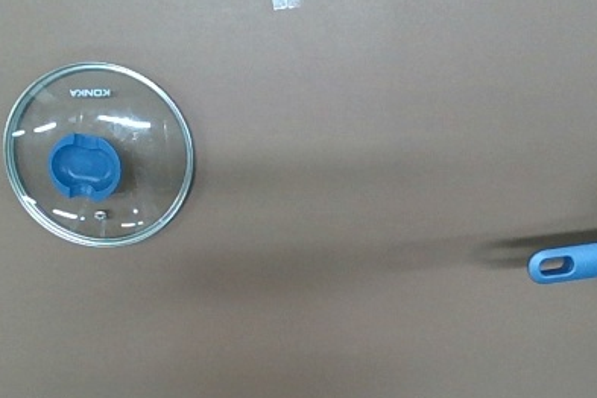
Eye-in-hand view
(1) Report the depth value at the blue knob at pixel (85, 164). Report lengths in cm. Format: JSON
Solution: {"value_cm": 50.7}
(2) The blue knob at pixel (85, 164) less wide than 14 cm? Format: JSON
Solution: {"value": true}
